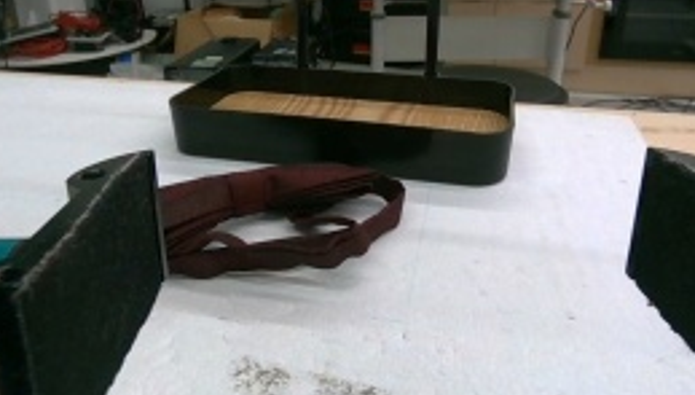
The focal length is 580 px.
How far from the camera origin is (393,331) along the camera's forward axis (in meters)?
0.211

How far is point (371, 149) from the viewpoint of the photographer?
311 millimetres

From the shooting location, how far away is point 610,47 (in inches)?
98.41

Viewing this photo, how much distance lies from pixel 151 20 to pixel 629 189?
3302 mm

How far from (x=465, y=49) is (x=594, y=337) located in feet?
5.966

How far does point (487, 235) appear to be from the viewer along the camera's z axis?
26.9cm

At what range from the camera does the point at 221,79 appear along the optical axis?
40.5 centimetres

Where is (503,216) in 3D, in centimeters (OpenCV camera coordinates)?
(7.5, 0.9, 28.4)

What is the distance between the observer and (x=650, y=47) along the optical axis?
2.468 meters

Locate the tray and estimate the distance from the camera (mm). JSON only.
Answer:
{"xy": [344, 143], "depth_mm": 314}

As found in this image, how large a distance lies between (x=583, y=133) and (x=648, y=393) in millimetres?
226

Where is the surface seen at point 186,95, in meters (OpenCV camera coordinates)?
(-0.102, -0.065, 0.363)

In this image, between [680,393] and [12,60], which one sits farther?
[12,60]

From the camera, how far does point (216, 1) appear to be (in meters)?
3.276

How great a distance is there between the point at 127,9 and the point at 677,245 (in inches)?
135.72

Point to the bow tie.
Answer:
(285, 213)

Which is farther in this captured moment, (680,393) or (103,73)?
(103,73)

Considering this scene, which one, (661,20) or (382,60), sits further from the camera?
(661,20)

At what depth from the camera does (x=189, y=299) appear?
0.740ft
